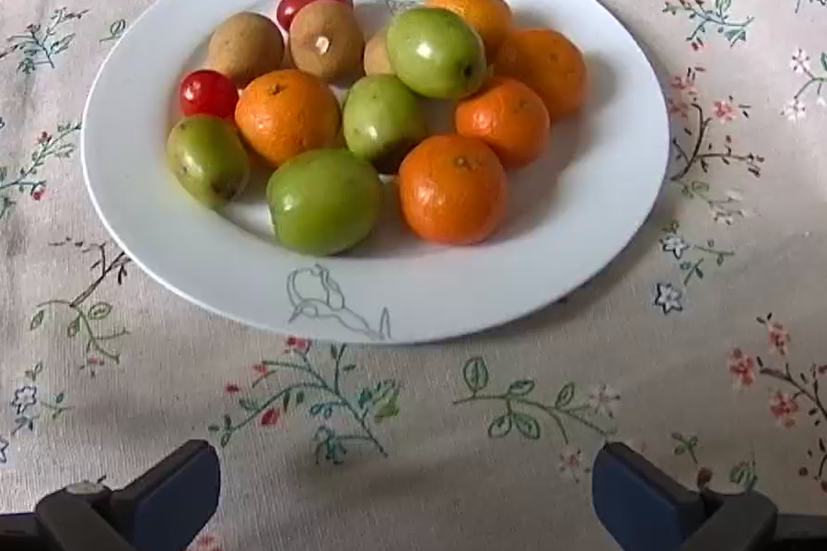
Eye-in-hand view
For the green fruit at (324, 197), the stationary target, which direction must the white plate at (580, 201) be moved horizontally in the image? left
Is the green fruit at (324, 197) narrow enough to fit in a gripper that opens to 7.3 cm? (yes/no) yes
Against the white plate at (580, 201), is the cherry tomato at (207, 93) positioned right or left in this shot? left
To bring the cherry tomato at (207, 93) over to the green fruit at (324, 197), does the robot need to move it down or up in the image? down
Considering only the image's vertical axis, to reach the cherry tomato at (207, 93), which way does the white plate at (580, 201) need to move? up
